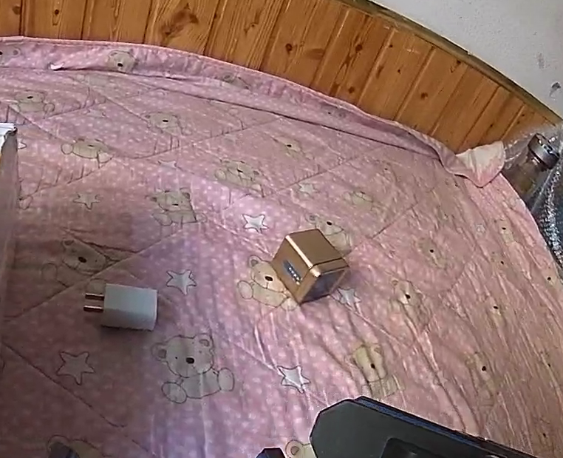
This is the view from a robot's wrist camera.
what depth is pixel (162, 132) at
Use m. Leave out the unit.
0.563

Which of the two, pixel (363, 21) or pixel (234, 445), is further from the camera?
pixel (363, 21)

How long would a straight line from pixel (379, 63) to pixel (24, 137) be (m)? Leave out the unit.
0.571

Which lies at the greater depth: pixel (352, 45) or pixel (336, 317)?
pixel (352, 45)

Can you measure pixel (352, 45) to pixel (336, 317) (m)? Leave out the unit.
0.481

Give me the depth of pixel (379, 63). Use m. Leave out the unit.
0.744

